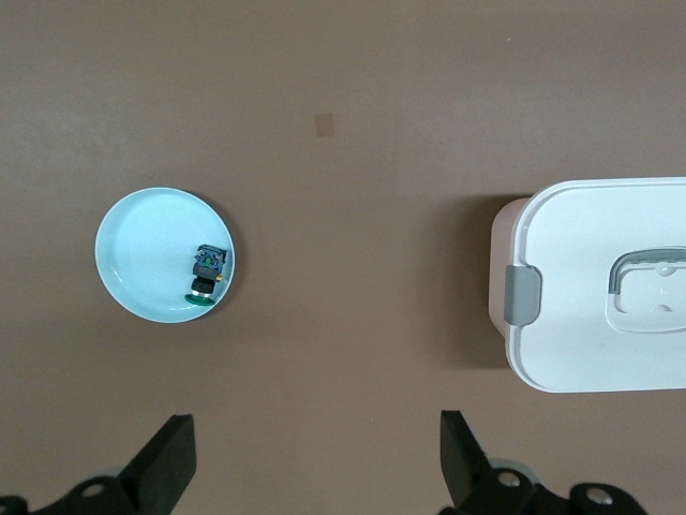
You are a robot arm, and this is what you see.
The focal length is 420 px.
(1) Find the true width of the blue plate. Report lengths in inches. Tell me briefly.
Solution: 7.4 inches
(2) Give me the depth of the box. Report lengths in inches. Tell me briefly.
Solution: Somewhere near 17.7 inches.
